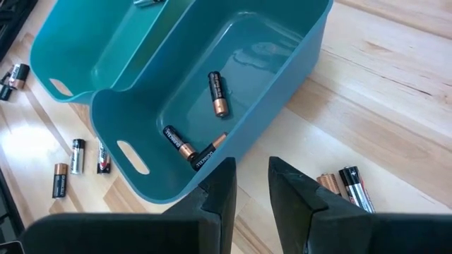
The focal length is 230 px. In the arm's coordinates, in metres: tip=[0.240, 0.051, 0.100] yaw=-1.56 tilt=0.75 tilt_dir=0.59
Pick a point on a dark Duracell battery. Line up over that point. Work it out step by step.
Dark Duracell battery: at (187, 151)
Spot straight below the gripper: (295, 177)
Offset right in the picture ≈ -0.103 m
Offset up in the picture ≈ 0.027 m
Picture right, in the arm's axes = (cos(yaw), sin(yaw)) = (cos(-1.56), sin(-1.56)) = (0.011, -1.000)
Picture up, in the arm's axes = (-sin(yaw), cos(yaw)) = (1.000, 0.011)
Move = offset right · picture right + offset up · picture up = -0.103 · (0.011, -1.000) + 0.027 · (1.000, 0.011) = (0.026, 0.103) m
New position = tip + move = (0.240, 0.051) + (0.026, 0.103) = (0.266, 0.154) m
Length of the move = √(0.026² + 0.103²) = 0.106 m
Lined up before moving (within 0.02 m)? 0.106 ≥ 0.02, so no
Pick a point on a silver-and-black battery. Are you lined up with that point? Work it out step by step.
Silver-and-black battery: at (78, 156)
Spot straight below the gripper: (295, 177)
Offset right in the picture ≈ -0.292 m
Offset up in the picture ≈ 0.032 m
Picture right, in the arm's axes = (cos(yaw), sin(yaw)) = (cos(-1.56), sin(-1.56)) = (0.011, -1.000)
Picture up, in the arm's axes = (-sin(yaw), cos(yaw)) = (1.000, 0.011)
Move = offset right · picture right + offset up · picture up = -0.292 · (0.011, -1.000) + 0.032 · (1.000, 0.011) = (0.029, 0.292) m
New position = tip + move = (0.240, 0.051) + (0.029, 0.292) = (0.269, 0.343) m
Length of the move = √(0.029² + 0.292²) = 0.293 m
Lined up (within 0.02 m)? 0.293 ≥ 0.02, so no
